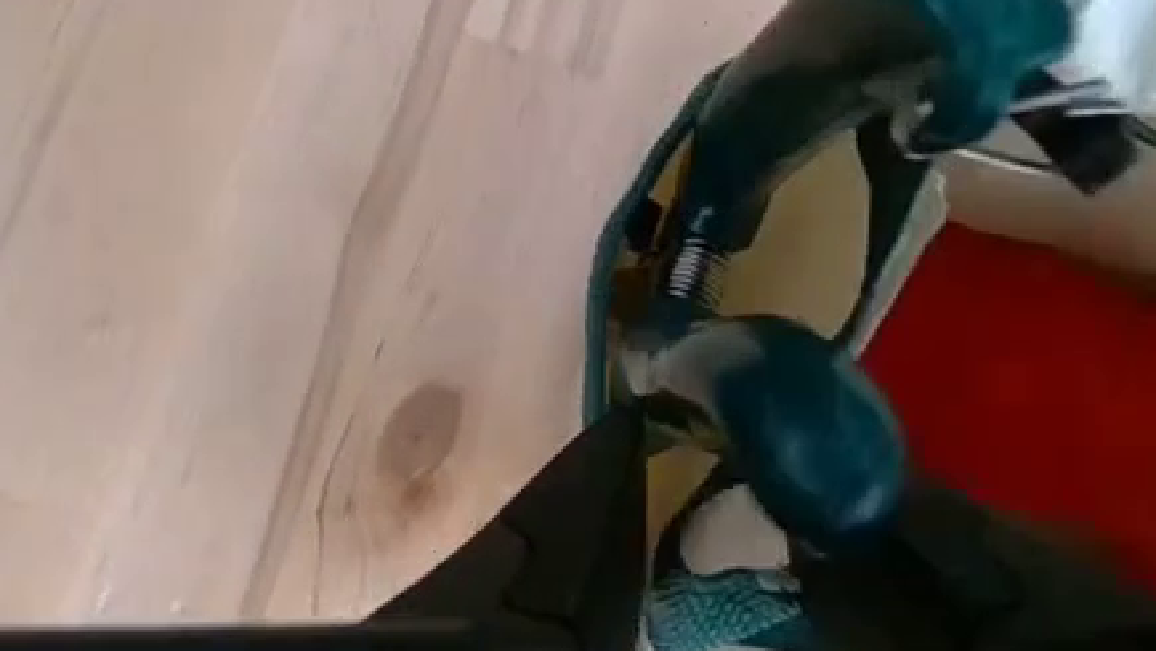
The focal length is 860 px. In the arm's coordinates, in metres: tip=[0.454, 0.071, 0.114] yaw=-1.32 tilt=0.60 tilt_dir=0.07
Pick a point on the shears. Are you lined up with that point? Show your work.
Shears: at (801, 426)
Spot straight below the gripper: (625, 460)
Offset right in the image ≈ 0.001 m
Offset up in the image ≈ -0.001 m
Image right, in the arm's axes = (cos(yaw), sin(yaw)) = (cos(-1.32), sin(-1.32)) = (0.248, -0.969)
Image up, in the arm's axes = (-sin(yaw), cos(yaw)) = (0.969, 0.248)
Move = offset right × image right + offset up × image up = 0.001 × (0.248, -0.969) + (-0.001) × (0.969, 0.248) = (-0.001, -0.001) m
New position = tip + move = (0.454, 0.071) + (-0.001, -0.001) = (0.453, 0.070) m
Length of the move = √((-0.001)² + (-0.001)²) = 0.001 m
Lined up (within 0.02 m)? 0.001 < 0.02, so yes
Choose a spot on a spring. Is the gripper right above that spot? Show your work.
Spring: at (694, 261)
Spot straight below the gripper: (625, 460)
Offset right in the image ≈ -0.005 m (measured parallel to the ground, though from here the point appears right of the landing spot)
Offset up in the image ≈ 0.021 m
Image right, in the arm's axes = (cos(yaw), sin(yaw)) = (cos(-1.32), sin(-1.32)) = (0.248, -0.969)
Image up, in the arm's axes = (-sin(yaw), cos(yaw)) = (0.969, 0.248)
Move = offset right × image right + offset up × image up = -0.005 × (0.248, -0.969) + 0.021 × (0.969, 0.248) = (0.019, 0.010) m
New position = tip + move = (0.454, 0.071) + (0.019, 0.010) = (0.473, 0.081) m
Length of the move = √(0.019² + 0.010²) = 0.021 m
Lined up (within 0.02 m)? 0.021 ≥ 0.02, so no
